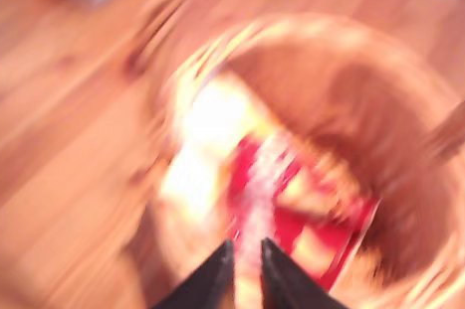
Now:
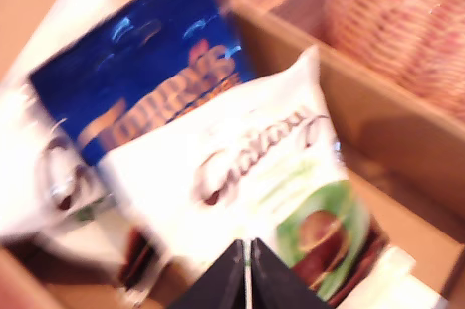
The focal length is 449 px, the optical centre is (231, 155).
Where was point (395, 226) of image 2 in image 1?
out of view
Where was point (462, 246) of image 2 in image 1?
out of view
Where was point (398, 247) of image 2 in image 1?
out of view
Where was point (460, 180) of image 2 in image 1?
out of view
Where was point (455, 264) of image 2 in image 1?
out of view
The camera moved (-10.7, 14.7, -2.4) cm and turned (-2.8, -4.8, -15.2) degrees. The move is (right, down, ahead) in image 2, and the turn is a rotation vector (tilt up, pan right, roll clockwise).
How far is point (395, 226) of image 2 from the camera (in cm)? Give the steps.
Same point in image 1: out of view, so can't triangulate
Estimated depth ≈ 27.8 cm
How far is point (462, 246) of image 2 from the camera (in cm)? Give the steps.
Same point in image 1: out of view, so can't triangulate
Estimated depth ≈ 27.4 cm
